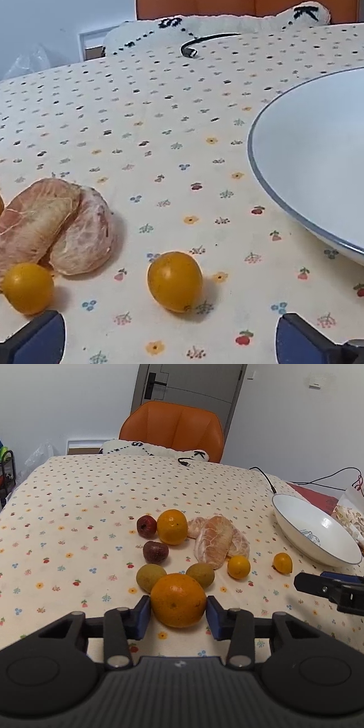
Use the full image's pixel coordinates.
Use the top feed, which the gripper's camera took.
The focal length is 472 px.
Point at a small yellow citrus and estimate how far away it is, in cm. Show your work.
Pixel: (174, 281)
Opposite edges: (162, 254), (191, 312)
Apparent size = sqrt((191 - 162)^2 + (312 - 254)^2) = 65 px
Physical size ≈ 2.8 cm
Distance = focal length * physical size / apparent size = 472 * 2.8 / 65 = 20.3 cm
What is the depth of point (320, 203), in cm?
23.9
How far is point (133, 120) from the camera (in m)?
0.390
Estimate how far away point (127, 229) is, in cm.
26.7
